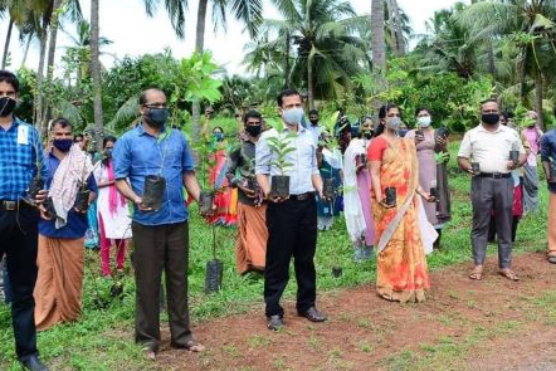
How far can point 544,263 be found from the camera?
7.77 metres

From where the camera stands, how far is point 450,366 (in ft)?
14.7

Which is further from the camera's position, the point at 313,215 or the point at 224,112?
the point at 224,112

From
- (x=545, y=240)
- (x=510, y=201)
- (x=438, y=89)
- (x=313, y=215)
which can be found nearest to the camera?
(x=313, y=215)

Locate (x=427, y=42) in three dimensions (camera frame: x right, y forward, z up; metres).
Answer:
(7.98, 35.38, 7.68)

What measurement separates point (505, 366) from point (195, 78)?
9.61 feet

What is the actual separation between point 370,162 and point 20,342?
3.27 m

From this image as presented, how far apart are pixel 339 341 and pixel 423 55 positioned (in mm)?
31220

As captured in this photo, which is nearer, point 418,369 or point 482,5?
point 418,369

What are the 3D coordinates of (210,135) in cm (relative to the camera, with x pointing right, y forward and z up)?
(-63, 621, 47)

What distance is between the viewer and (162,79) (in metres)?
4.96

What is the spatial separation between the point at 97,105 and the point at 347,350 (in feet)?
37.4

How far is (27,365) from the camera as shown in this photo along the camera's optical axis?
168 inches

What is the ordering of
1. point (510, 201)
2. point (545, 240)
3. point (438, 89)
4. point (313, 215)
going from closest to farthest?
point (313, 215), point (510, 201), point (545, 240), point (438, 89)

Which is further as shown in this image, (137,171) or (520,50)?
(520,50)

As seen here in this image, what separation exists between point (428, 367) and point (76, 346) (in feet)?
8.15

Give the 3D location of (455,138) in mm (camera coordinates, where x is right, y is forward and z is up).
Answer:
(9909, 36798, 2592)

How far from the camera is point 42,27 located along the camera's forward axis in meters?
26.4

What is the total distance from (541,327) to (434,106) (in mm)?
13774

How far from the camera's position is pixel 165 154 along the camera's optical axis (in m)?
4.58

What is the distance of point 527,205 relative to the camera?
1099cm

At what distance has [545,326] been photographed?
5357mm

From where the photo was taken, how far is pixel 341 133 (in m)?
9.81
